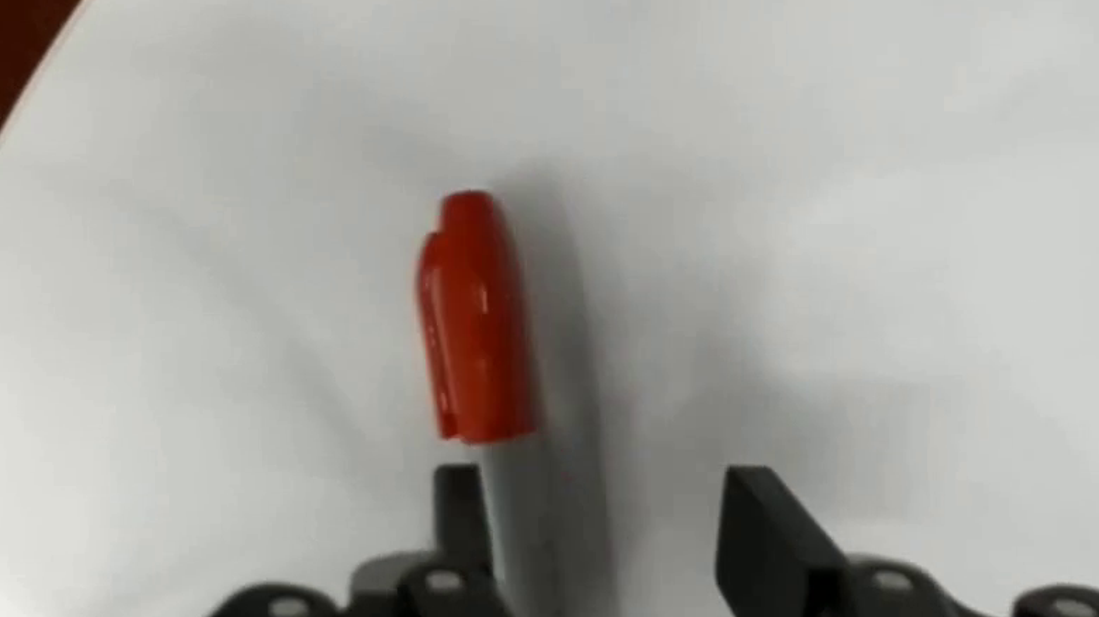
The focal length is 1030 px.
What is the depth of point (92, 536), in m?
0.246
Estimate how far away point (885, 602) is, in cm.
12.1
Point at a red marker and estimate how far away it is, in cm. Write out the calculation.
Location: (468, 279)
Opposite edges: (440, 429), (537, 414)
Size in the image = sqrt((537 - 440)^2 + (429 - 414)^2) = 98 px
True size ≈ 2.0 cm
Distance = focal length * true size / size in the image = 1030 * 2.0 / 98 = 21.0 cm
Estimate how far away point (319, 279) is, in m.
0.225
